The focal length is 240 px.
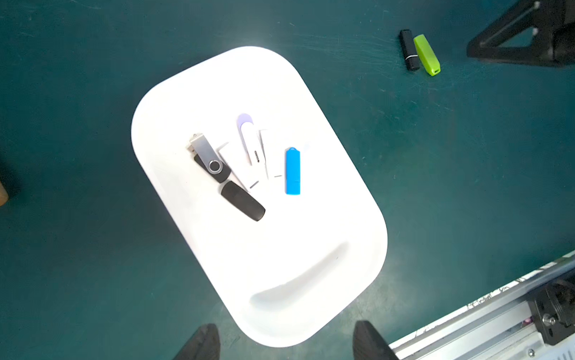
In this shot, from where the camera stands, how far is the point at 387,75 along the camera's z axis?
0.331 m

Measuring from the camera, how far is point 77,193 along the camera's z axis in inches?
9.42

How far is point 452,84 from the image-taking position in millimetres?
353

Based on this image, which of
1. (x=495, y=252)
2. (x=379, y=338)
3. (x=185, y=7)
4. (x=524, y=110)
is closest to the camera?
(x=379, y=338)

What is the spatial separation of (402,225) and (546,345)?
26.7 cm

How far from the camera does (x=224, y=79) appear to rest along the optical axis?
0.828 ft

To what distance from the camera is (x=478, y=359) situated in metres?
0.306

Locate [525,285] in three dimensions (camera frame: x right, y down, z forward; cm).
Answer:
(33.9, 14.0, 33.6)

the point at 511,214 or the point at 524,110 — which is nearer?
the point at 511,214

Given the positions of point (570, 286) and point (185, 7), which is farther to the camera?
point (570, 286)

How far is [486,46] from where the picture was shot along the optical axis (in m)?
0.260

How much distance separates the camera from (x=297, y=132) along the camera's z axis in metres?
0.289

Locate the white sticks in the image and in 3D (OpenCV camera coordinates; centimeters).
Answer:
(271, 153), at (-1.9, -2.8, 28.1)

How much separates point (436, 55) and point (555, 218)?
298 millimetres

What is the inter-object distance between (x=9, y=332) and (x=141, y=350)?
0.371 feet

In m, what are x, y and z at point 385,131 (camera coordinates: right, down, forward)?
(0.131, -0.060, 0.320)

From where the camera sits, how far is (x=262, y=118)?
28.4cm

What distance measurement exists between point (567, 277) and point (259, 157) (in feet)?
1.556
